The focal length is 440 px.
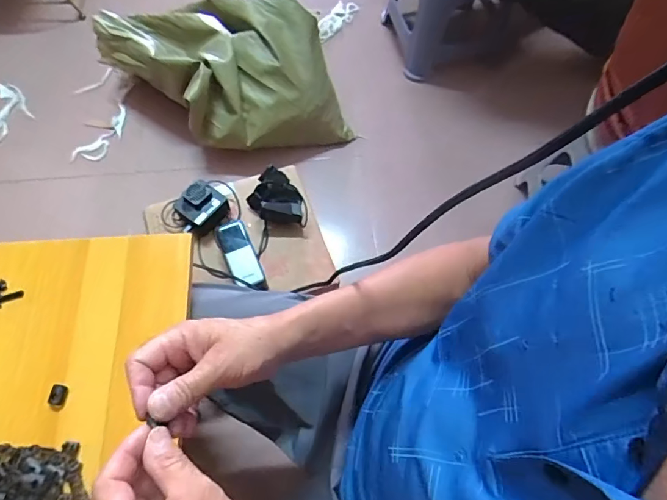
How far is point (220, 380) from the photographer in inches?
13.33

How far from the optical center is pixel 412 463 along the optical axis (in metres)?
0.343

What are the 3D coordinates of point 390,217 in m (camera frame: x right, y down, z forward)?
(0.154, -0.087, 1.194)

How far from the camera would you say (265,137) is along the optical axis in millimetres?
1094

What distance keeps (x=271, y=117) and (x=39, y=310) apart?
2.334 ft

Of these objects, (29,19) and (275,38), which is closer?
(275,38)

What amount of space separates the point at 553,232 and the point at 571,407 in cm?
11.5

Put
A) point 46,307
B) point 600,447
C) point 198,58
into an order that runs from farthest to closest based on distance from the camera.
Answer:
point 198,58
point 46,307
point 600,447

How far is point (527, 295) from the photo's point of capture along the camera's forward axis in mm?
298

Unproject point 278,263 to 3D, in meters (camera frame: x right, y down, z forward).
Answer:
(-0.102, 0.026, 0.816)

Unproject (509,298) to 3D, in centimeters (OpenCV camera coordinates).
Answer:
(12.5, 3.5, 31.3)

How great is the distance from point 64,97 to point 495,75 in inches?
48.89

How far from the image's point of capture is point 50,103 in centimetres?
121.8

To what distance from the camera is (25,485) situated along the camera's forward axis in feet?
1.357

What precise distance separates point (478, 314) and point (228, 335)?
0.200 meters

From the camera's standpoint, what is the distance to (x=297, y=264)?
81.6 centimetres

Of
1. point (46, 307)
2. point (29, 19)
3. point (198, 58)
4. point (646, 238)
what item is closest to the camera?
point (646, 238)

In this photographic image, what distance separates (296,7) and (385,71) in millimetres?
322

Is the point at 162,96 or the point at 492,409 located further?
the point at 162,96

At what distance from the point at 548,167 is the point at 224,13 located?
2.880 feet

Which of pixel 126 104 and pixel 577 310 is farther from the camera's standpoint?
pixel 126 104

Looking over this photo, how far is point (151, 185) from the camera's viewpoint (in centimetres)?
116.6

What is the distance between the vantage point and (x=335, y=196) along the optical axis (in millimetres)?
1163
